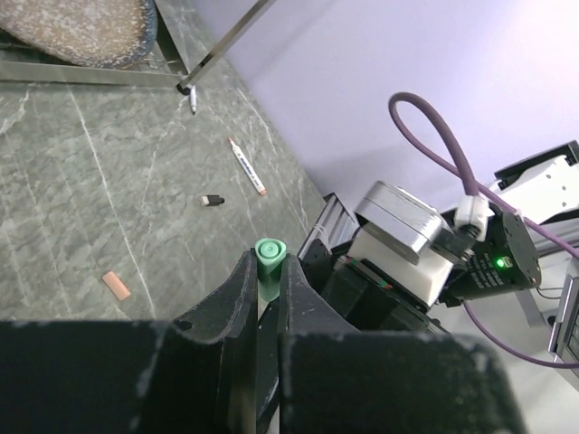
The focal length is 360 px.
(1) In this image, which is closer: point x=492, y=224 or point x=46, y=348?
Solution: point x=46, y=348
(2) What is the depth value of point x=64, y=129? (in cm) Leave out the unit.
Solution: 38.0
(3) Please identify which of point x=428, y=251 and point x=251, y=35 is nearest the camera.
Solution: point x=428, y=251
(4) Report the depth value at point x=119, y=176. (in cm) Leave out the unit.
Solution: 41.0
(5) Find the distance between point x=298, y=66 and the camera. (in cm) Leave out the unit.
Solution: 73.8
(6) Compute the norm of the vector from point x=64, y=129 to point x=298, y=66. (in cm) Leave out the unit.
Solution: 49.8
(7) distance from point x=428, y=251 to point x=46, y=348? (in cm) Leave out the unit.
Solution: 19.6
